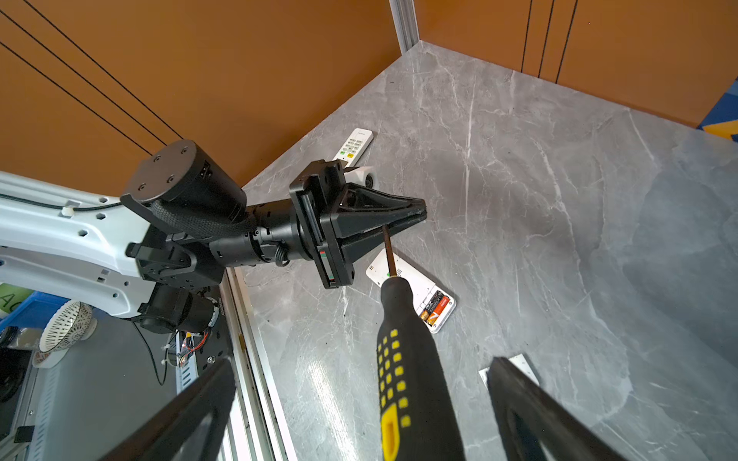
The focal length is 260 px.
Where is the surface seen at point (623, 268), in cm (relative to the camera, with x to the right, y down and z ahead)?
(32.4, 5.2, 31.8)

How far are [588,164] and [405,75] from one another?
46.0 cm

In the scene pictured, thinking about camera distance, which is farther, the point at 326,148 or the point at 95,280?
the point at 326,148

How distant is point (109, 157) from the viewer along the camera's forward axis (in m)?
0.548

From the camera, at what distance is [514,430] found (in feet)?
0.265

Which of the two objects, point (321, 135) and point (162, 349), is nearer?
point (162, 349)

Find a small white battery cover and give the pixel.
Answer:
(519, 365)

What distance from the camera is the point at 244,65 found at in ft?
1.884

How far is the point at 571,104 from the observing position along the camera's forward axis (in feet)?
1.493

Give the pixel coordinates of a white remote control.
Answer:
(415,281)

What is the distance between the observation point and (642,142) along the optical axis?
38.1 cm

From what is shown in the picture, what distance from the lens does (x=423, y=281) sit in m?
0.384

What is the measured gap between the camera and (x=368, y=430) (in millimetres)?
335

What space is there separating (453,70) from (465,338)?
1.841 feet

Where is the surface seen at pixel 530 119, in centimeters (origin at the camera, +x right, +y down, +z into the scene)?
(31.1, -17.7, 47.2)

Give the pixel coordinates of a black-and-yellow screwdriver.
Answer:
(411,379)

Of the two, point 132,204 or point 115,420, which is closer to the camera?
point 132,204

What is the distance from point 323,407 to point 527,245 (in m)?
0.362

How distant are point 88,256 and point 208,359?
311mm

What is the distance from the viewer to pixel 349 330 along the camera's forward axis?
0.408m
